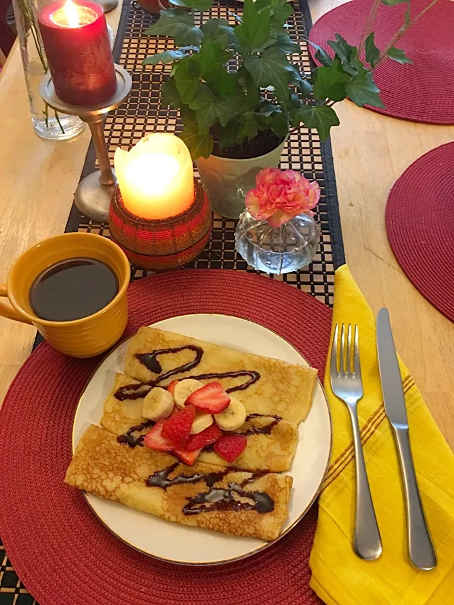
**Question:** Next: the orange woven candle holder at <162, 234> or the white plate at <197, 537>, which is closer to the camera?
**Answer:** white plate

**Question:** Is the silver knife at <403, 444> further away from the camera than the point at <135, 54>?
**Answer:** No

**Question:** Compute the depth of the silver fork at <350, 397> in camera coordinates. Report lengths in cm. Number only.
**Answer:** 73.1

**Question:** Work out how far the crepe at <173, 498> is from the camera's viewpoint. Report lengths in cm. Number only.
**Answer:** 67.1

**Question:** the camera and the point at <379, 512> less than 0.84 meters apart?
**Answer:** Yes

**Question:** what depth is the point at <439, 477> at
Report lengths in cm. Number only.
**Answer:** 68.2

